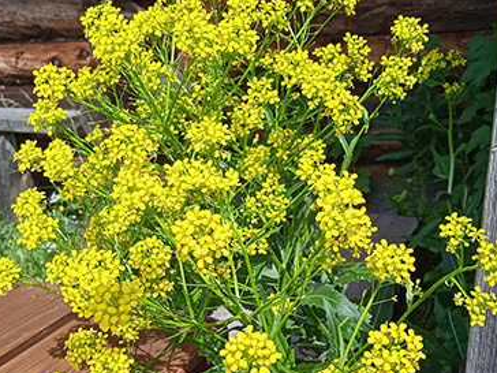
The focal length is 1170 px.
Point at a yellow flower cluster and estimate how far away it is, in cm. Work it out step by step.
Position in the image: (342, 213)
Opposite edges: (328, 164), (355, 256)
Apparent size = sqrt((355 - 328)^2 + (256 - 164)^2) = 96 px
True size ≈ 10.2 cm
Distance from the camera = focal length * true size / apparent size = 1170 * 10.2 / 96 = 124.3 cm
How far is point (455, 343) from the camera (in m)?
1.745
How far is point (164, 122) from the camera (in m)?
1.479
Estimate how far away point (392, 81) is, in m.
1.543
